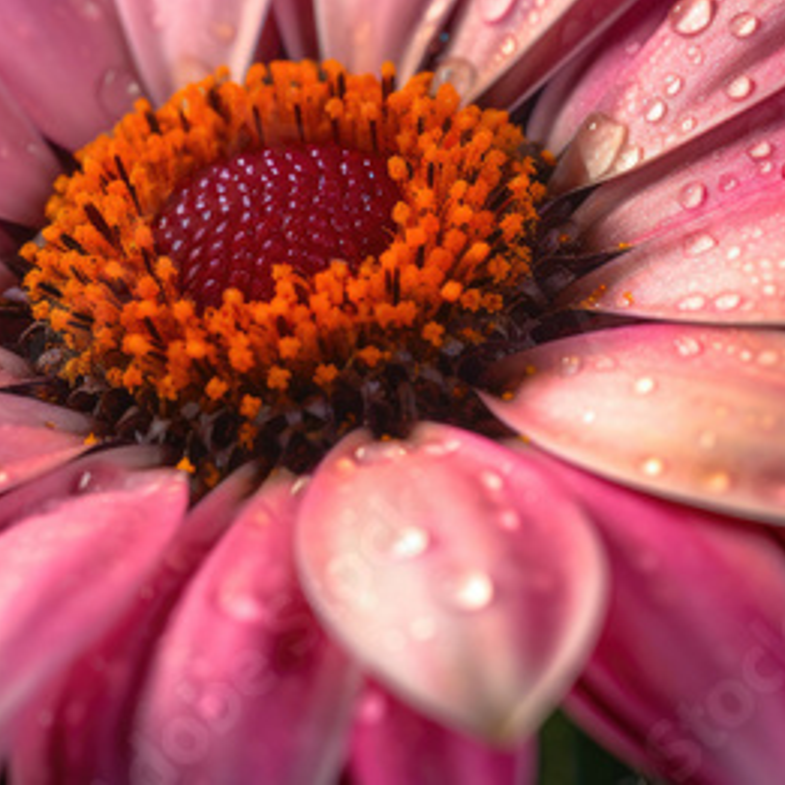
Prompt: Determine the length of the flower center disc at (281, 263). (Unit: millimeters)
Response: Probably 27mm.

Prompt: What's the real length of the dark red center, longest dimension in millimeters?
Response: I'd say 13mm.

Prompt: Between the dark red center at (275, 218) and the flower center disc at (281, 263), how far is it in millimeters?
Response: That's roughly 3mm.

